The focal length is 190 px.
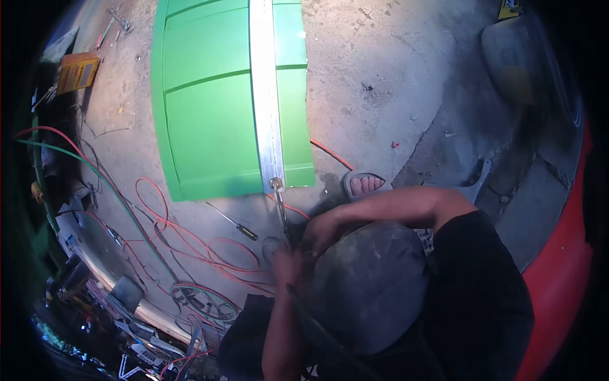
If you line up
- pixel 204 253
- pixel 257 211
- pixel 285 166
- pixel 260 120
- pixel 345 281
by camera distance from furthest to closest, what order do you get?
pixel 204 253
pixel 257 211
pixel 285 166
pixel 260 120
pixel 345 281

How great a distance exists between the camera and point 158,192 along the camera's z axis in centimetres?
60.2

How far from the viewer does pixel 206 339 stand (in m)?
1.41

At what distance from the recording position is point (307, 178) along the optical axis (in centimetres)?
44.8

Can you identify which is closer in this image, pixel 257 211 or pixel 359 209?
pixel 359 209

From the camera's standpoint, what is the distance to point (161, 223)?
2.184 feet

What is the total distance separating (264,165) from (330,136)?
7.27 inches

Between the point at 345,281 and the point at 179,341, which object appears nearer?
the point at 345,281

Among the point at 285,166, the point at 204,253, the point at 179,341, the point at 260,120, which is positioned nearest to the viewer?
the point at 260,120

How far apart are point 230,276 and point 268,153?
62.2cm

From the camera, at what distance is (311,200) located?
0.56 metres

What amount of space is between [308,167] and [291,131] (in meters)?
0.09

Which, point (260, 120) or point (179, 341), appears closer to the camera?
point (260, 120)

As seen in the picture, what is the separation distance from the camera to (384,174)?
0.49 meters

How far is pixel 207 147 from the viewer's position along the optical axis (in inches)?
15.17

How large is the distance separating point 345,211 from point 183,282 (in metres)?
1.00

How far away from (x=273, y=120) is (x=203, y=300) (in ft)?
3.58

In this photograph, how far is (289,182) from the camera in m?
0.45

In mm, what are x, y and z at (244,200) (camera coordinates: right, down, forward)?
(-175, 6, 570)

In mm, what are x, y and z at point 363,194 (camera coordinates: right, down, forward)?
(161, -12, 492)

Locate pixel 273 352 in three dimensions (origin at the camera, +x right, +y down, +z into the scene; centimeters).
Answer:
(-5.6, 30.6, 29.2)

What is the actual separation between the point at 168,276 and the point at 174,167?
2.856ft

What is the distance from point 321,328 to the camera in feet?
0.45
